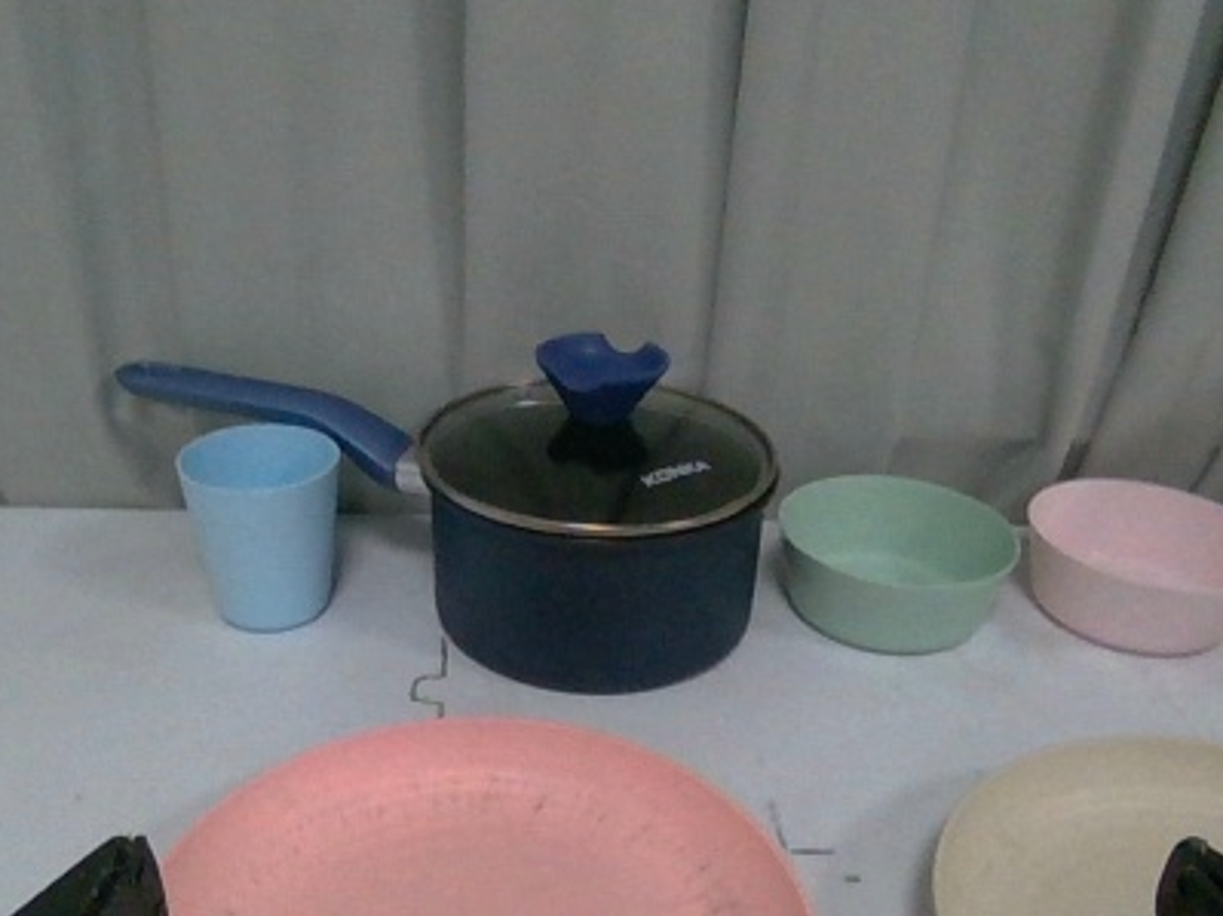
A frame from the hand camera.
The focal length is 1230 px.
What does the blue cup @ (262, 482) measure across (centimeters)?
6.6 centimeters

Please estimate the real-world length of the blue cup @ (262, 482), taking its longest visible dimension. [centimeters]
10.1 centimeters

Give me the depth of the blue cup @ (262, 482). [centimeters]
61.0 centimeters

